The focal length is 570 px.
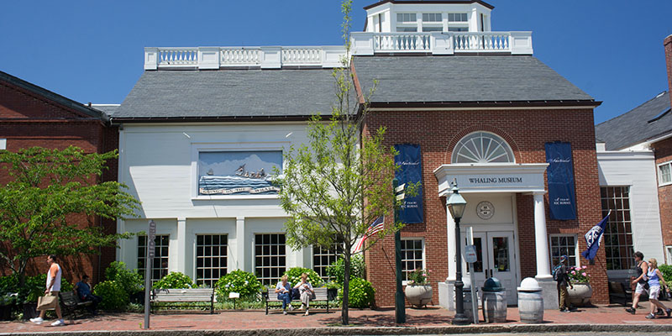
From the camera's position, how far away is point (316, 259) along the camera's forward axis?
62.0 ft

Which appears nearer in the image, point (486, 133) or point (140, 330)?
point (140, 330)

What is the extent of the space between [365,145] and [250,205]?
638 cm

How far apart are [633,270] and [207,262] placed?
14.2m

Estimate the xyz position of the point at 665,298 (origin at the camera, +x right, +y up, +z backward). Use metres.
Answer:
(10.54, -4.17, -18.09)

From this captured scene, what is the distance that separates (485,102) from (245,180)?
816 cm

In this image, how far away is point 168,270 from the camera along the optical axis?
18.5 m

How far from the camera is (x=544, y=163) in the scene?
1722 cm

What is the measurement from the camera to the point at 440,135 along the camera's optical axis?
17.7 meters

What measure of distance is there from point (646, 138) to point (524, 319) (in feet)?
37.1

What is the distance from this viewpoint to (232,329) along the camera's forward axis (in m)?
12.6

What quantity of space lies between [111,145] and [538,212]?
13.8 m

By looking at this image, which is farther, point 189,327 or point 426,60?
point 426,60

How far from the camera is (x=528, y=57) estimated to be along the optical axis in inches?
904

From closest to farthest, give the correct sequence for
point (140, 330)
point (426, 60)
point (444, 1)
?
point (140, 330) < point (426, 60) < point (444, 1)

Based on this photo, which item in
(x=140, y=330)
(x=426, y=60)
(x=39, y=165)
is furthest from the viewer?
(x=426, y=60)

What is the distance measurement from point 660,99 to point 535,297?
53.1ft

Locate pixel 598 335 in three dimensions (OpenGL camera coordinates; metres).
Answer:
(5.62, -3.59, -12.12)

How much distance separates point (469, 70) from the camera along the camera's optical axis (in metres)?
21.0

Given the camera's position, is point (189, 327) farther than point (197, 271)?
No

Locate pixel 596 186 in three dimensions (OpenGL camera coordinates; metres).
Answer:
(8.13, -0.59, -17.64)

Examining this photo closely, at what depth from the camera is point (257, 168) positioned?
18.9 m

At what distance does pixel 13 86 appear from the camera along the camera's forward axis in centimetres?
1834
